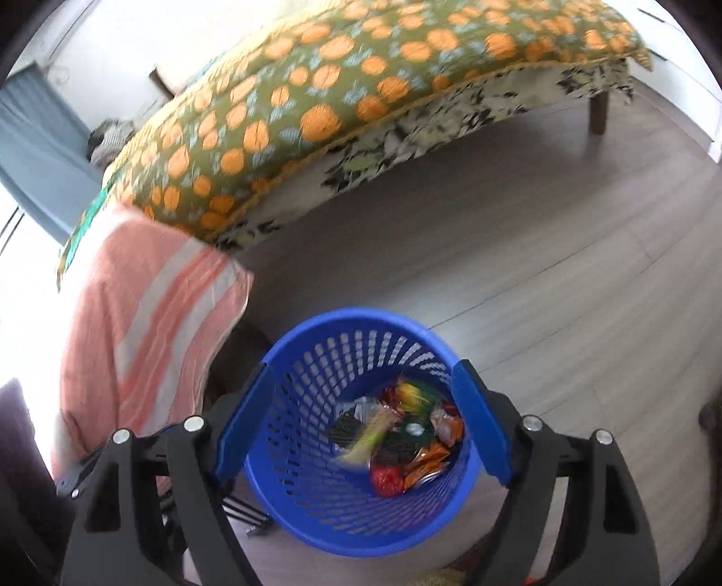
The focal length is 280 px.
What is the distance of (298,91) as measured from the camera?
0.951 feet

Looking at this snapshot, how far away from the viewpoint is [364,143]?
435 mm

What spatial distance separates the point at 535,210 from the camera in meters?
0.505

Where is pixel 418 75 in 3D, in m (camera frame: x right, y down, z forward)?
(0.075, -0.290, 0.268)

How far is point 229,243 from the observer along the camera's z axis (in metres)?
0.544

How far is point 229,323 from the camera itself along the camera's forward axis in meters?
0.410

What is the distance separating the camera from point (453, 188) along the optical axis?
24.15 inches

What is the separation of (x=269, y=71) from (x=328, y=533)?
58.7 centimetres

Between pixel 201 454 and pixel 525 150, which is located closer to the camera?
pixel 201 454

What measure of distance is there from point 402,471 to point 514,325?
0.311 metres

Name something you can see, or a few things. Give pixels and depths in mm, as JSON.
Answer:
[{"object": "pale green wrapper", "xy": [366, 444], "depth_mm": 382}, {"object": "pink striped towel", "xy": [149, 316], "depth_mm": 252}, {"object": "blue perforated basket", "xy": [361, 316], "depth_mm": 275}, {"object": "orange-and-green patterned cover", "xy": [361, 68], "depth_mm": 270}, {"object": "red wrapper", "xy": [386, 480], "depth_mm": 347}]

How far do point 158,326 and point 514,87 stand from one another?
0.711 m

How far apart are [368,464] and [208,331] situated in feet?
1.054

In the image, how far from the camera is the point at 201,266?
0.377 m

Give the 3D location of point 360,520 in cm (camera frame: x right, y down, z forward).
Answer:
(0.0, 25.3, 24.1)

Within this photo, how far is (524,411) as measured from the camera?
37.4cm

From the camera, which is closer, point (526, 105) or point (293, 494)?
point (293, 494)

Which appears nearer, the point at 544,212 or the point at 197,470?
the point at 197,470
